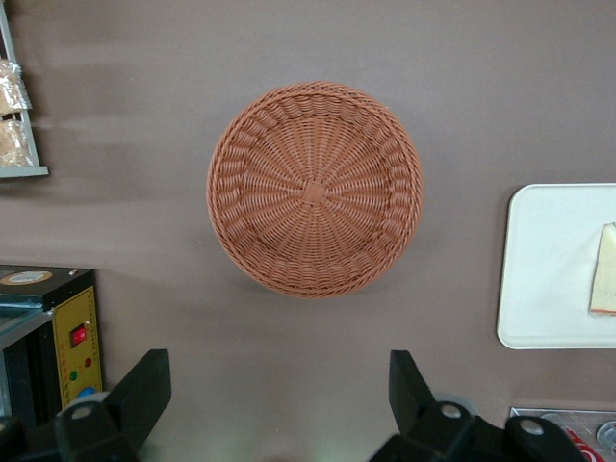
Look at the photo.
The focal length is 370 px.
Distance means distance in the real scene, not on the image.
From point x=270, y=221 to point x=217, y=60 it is 241 millimetres.
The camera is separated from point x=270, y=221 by 558 millimetres.
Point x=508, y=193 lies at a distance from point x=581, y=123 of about 138 millimetres.
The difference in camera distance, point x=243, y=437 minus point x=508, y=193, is 99 millimetres.
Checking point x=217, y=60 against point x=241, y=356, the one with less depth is point x=217, y=60.
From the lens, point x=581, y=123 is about 533 millimetres away.
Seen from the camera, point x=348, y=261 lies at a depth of 557 millimetres.
